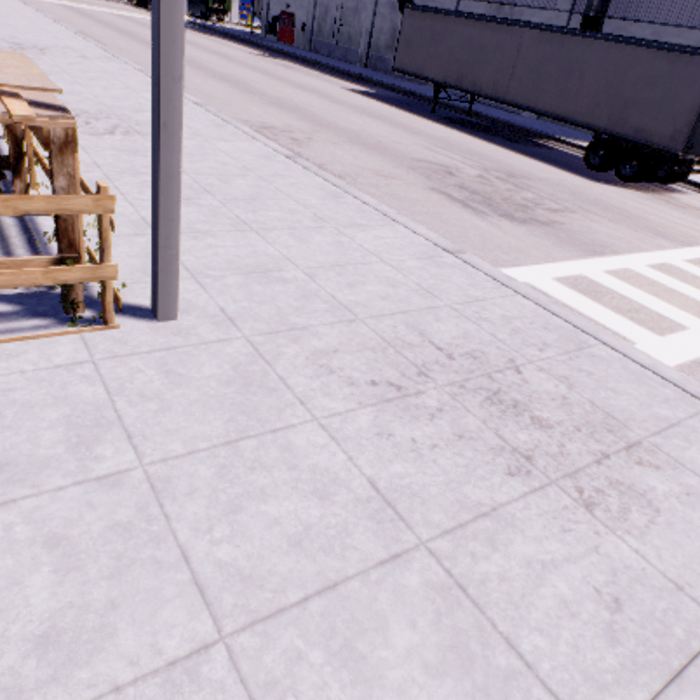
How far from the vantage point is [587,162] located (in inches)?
748

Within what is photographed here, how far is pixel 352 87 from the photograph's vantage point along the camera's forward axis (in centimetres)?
2836

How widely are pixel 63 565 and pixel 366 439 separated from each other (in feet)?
6.63

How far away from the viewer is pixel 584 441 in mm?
4492

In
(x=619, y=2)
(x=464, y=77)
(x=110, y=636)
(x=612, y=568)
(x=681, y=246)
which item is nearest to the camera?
(x=110, y=636)

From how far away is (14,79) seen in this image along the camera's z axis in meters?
4.56

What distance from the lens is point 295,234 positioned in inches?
295

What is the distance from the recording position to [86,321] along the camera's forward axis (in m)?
4.75

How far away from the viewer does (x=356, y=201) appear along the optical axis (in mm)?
9396

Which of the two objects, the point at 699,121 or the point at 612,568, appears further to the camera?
the point at 699,121

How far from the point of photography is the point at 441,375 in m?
4.99

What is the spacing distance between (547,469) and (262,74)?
26.8m

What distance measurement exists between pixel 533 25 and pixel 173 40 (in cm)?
2045

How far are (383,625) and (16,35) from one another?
80.4 ft

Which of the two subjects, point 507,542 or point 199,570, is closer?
point 199,570

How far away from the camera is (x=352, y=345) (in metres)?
5.18

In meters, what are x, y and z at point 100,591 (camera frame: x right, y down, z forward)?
(-1.20, 1.16, 2.72)

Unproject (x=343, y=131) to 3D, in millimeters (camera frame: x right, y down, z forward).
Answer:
(-171, -6575, 16695)

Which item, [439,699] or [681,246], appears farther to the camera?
[681,246]

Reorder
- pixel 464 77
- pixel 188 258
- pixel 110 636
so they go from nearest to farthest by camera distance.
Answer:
pixel 110 636 < pixel 188 258 < pixel 464 77

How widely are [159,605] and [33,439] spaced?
146 centimetres

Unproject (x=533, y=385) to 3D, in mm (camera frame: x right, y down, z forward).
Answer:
(1701, 326, 5119)

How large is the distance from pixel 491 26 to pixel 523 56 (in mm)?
2176
